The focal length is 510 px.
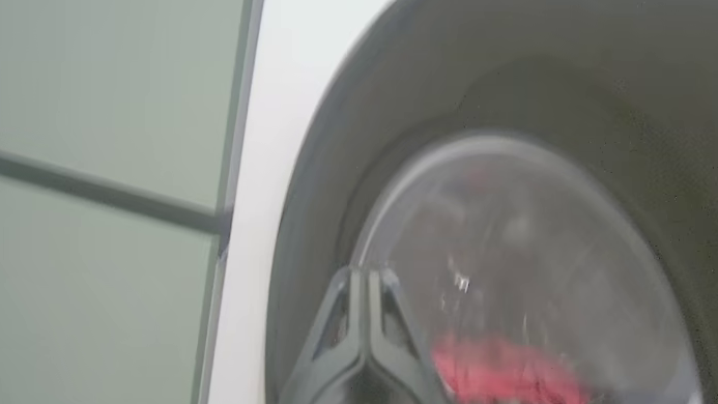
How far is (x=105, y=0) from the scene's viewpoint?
1.845 ft

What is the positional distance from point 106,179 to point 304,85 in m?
0.269

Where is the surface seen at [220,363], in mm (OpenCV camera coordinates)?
(-156, 181, 564)

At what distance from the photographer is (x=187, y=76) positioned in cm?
53.9

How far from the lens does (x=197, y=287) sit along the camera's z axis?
571 mm

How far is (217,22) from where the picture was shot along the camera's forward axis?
1.711ft

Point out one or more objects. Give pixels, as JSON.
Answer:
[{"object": "clothes", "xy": [509, 374]}]

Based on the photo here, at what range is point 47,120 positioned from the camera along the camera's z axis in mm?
607

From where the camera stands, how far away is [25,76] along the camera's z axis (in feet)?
1.994

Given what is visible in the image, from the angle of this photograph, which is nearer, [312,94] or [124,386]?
[312,94]

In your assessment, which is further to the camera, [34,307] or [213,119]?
[34,307]

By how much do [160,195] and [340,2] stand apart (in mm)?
280

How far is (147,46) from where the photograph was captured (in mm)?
551

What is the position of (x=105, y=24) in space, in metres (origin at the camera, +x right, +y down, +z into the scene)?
(-0.267, -0.187, 0.565)

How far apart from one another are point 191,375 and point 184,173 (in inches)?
9.27

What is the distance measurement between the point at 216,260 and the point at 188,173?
9.7 cm

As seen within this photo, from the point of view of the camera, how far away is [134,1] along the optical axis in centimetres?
55.1
